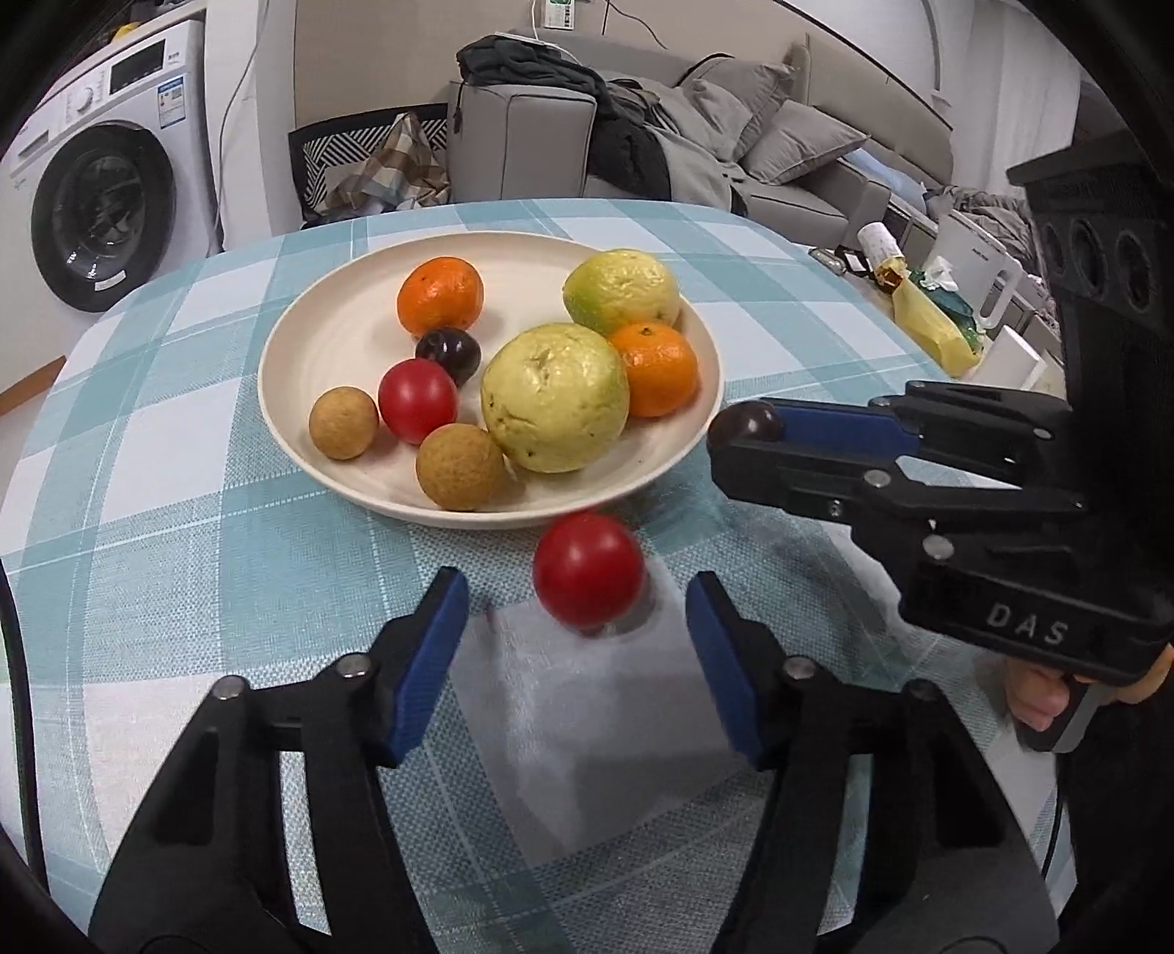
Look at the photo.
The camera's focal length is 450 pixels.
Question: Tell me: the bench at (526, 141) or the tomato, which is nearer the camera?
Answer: the tomato

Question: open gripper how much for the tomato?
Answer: 3.0 centimetres

